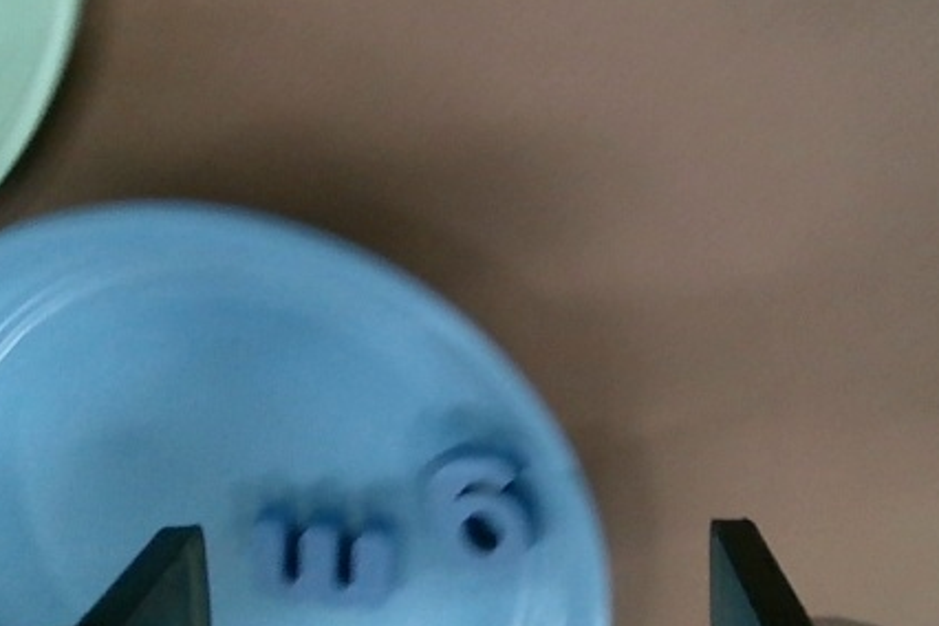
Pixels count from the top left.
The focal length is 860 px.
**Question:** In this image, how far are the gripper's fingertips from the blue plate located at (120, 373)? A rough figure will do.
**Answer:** The gap from the gripper tips to the blue plate located at (120, 373) is around 11 centimeters.

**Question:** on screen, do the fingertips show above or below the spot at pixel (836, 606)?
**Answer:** The fingertips appear above the spot at pixel (836, 606) in the picture.

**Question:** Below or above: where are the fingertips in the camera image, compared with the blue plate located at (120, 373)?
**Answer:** The fingertips appear below the blue plate located at (120, 373) in the camera image.

